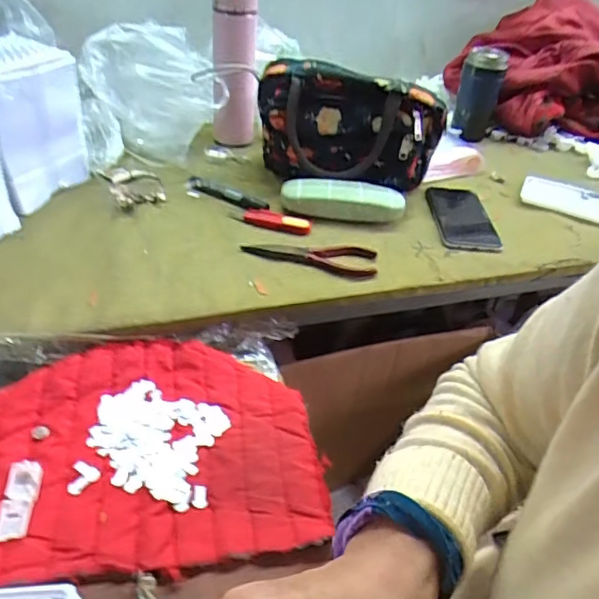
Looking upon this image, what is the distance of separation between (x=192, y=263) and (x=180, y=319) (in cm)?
9.7

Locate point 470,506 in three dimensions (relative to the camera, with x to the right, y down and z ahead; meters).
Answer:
(0.096, 0.117, 0.298)

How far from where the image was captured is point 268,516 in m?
0.40

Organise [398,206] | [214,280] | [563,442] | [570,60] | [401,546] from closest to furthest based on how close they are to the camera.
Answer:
[401,546] < [563,442] < [214,280] < [398,206] < [570,60]

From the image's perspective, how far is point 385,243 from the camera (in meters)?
0.65

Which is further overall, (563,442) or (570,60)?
(570,60)

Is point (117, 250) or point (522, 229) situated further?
point (522, 229)

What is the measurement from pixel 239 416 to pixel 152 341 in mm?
116

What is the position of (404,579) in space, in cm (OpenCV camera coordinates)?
(4.8, 12.7, 23.9)

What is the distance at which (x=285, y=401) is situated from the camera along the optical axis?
48.1 centimetres

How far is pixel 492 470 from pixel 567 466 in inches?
2.31

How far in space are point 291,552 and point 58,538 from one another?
0.16m

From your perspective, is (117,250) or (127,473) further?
(117,250)

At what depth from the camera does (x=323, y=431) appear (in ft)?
3.26

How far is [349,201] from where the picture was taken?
2.196 feet

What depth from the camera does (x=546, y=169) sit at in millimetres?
908

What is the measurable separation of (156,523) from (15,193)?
1.464 feet

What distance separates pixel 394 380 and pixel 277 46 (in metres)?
0.67

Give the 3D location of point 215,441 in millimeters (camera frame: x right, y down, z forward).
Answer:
(-70, 119, 441)

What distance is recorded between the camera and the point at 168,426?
0.45 m

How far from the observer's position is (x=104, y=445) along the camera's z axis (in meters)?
0.43

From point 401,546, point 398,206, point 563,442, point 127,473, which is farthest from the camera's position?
point 398,206

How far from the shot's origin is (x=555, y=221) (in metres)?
0.75
